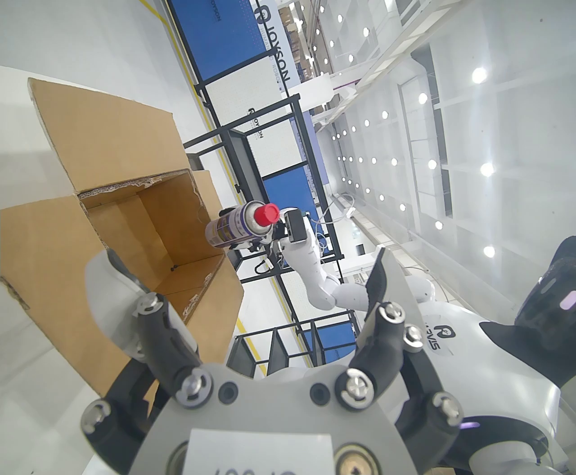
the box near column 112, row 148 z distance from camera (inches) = 11
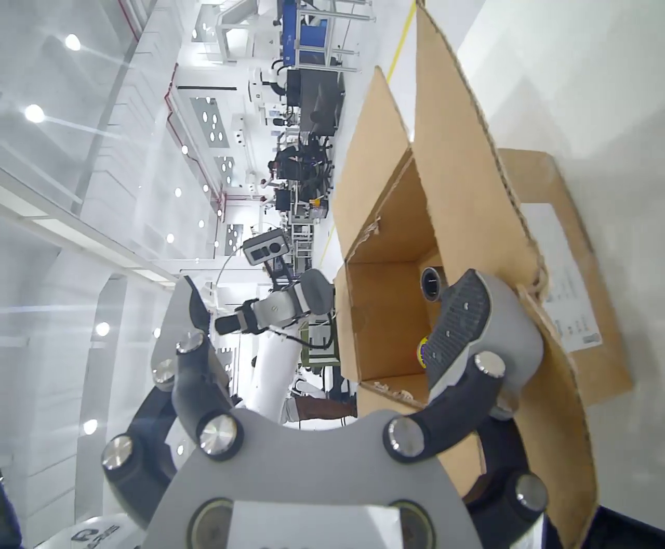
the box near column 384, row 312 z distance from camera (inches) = 19
